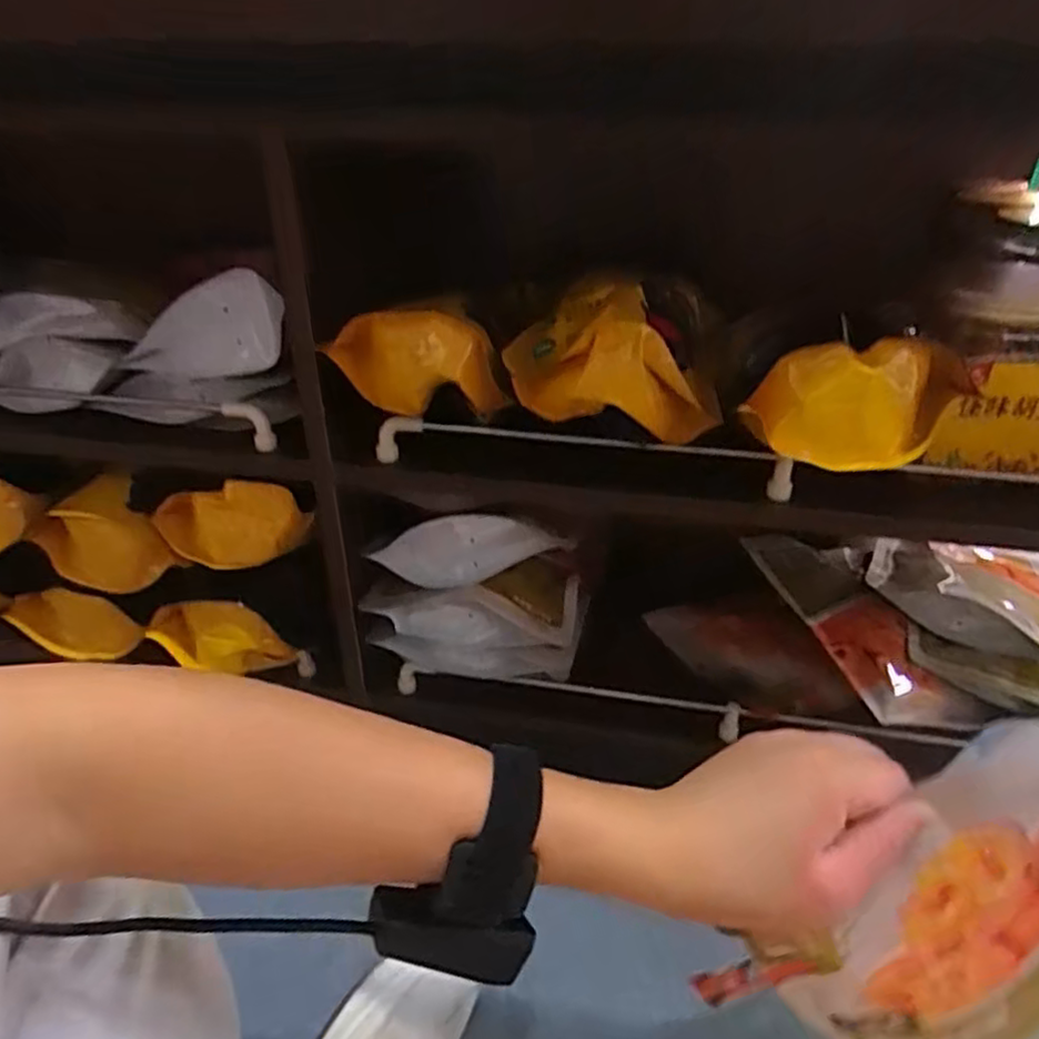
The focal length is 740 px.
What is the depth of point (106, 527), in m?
0.551
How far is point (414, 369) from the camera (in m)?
0.437
